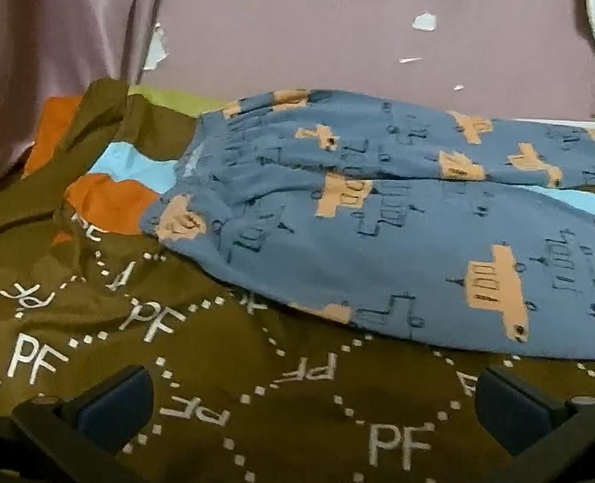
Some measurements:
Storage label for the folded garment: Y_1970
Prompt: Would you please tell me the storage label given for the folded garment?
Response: Y_1970

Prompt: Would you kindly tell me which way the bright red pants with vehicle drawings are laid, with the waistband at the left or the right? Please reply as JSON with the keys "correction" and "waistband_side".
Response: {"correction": "The pants with vehicle drawings are blue-grey, not bright red.", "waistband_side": "left"}

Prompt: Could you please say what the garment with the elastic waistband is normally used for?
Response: Wearing on the legs

Prompt: The blue pants seen at (x=445, y=246) from the brown bedspread seen at (x=241, y=389), distance?
Response: 7.5 inches

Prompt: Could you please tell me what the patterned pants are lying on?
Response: The pants are lying on a brown fabric cover with white letters printed on it.

Prompt: What's the z-distance of the brown bedspread seen at (x=241, y=389) from the camera?
Response: 10.2 inches

Prompt: Find the depth of the blue pants seen at (x=445, y=246).
Response: 14.3 inches

